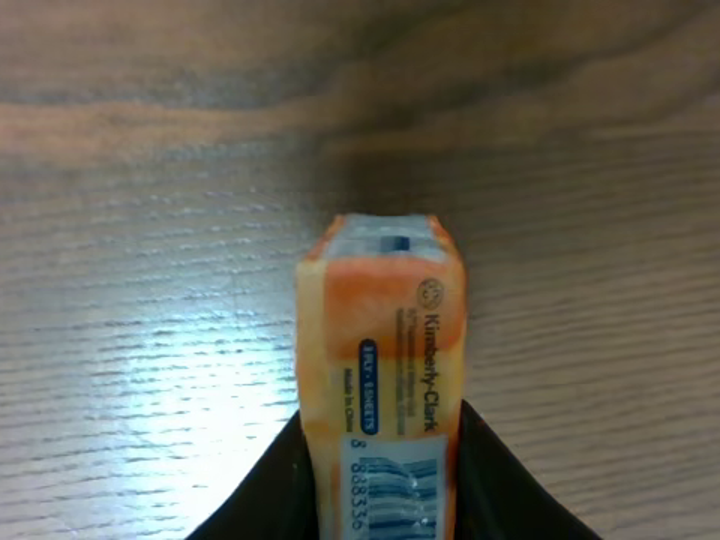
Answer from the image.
- Depth estimate for the surface at (x=357, y=312), please.
- Around 0.068 metres.
- Depth estimate for the surface at (x=477, y=336), please.
- Around 0.152 metres.
- Depth estimate for the surface at (x=321, y=420), please.
- Around 0.072 metres.
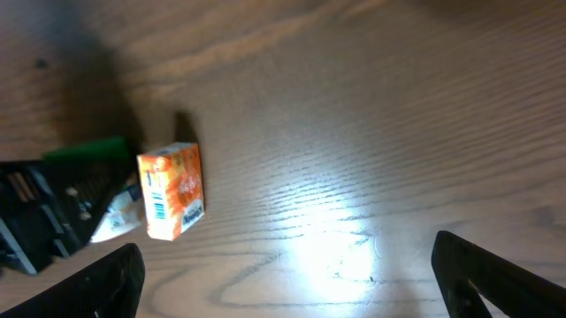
- Depth estimate for the surface at (x=364, y=255), please.
- Around 0.260 metres.
- Depth estimate for the surface at (x=475, y=235), please.
- Around 0.231 metres.
- Depth estimate for the surface at (x=20, y=34), please.
- Around 0.282 metres.
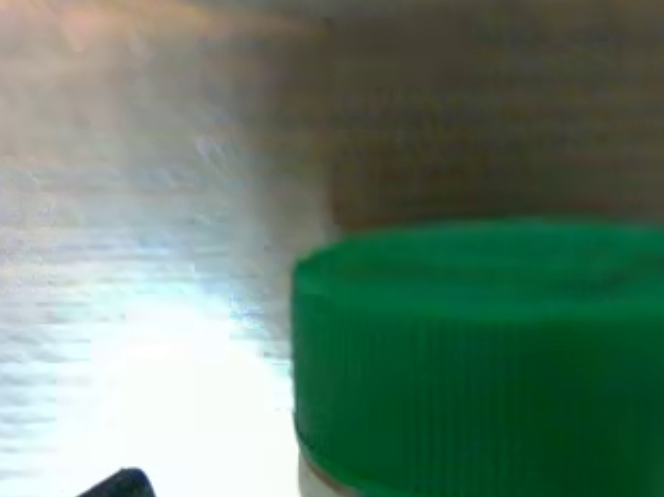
- Depth estimate for the surface at (x=613, y=154), please.
- Around 0.123 metres.
- Depth estimate for the surface at (x=362, y=191), please.
- Around 0.129 metres.
- Depth estimate for the surface at (x=589, y=480), please.
- Around 0.065 metres.
